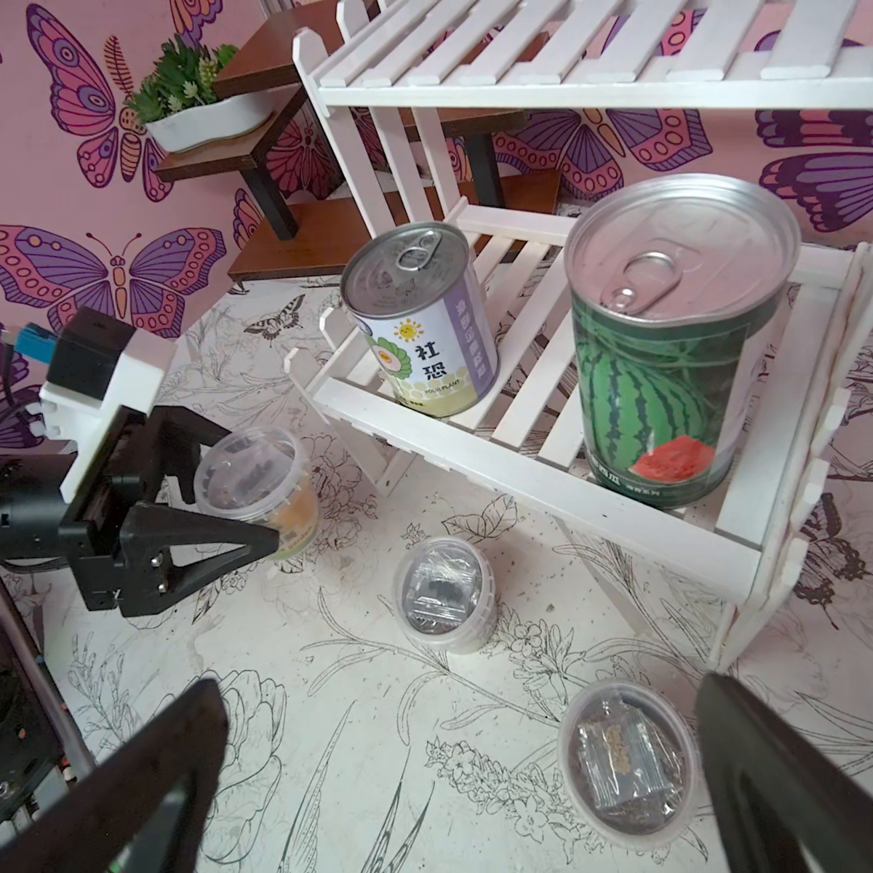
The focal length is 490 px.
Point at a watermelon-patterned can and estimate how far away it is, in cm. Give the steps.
Position in the image: (681, 256)
Opposite edges: (572, 302), (759, 362)
Size in the image = √((759 - 572)² + (362 - 302)²) = 196 px
Real size ≈ 6.8 cm
Depth = focal length × real size / size in the image = 490 × 6.8 / 196 = 17.0 cm
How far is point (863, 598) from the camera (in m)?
0.313
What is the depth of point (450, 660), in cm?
35.9
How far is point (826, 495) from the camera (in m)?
0.353
